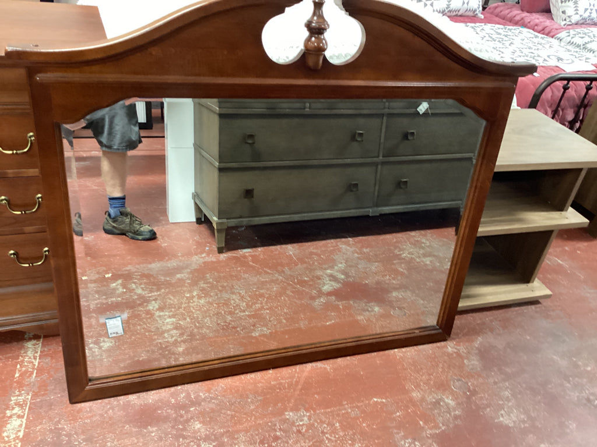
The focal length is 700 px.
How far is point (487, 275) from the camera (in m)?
2.069
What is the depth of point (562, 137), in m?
1.995
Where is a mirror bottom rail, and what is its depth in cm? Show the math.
Location: (250, 364)
Endpoints: (69, 394), (445, 334)
Size in pixels = √((445 − 69)² + (394 − 334)²) = 381 px
Real size ≈ 92.7 cm
Distance = focal length × real size / size in pixels = 700 × 92.7 / 381 = 170.3 cm
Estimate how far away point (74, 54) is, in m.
1.324
